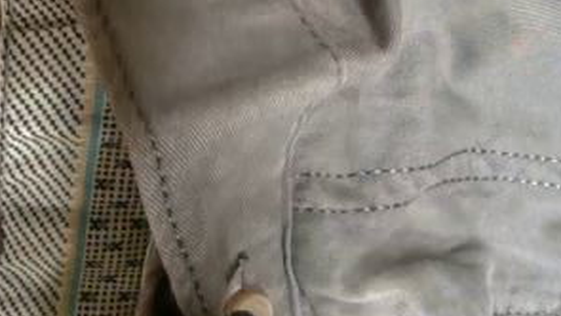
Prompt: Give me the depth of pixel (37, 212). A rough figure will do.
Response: 14 cm or so.

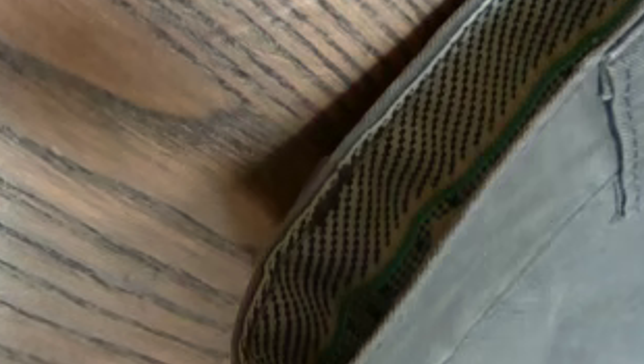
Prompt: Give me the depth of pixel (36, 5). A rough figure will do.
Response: 9 cm or so.

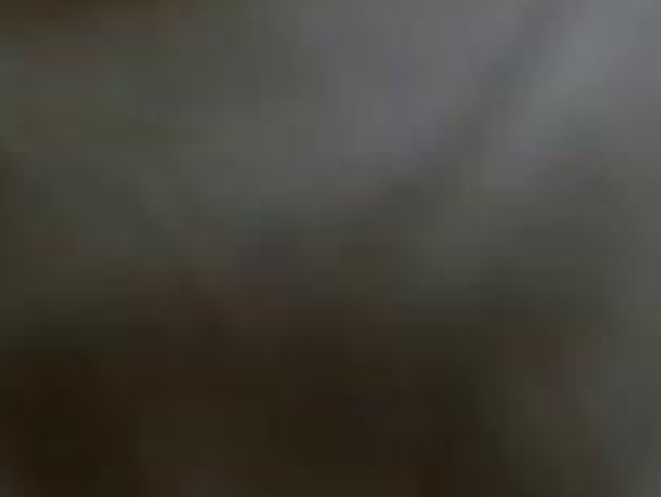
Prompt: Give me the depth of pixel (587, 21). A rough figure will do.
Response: 14 cm or so.

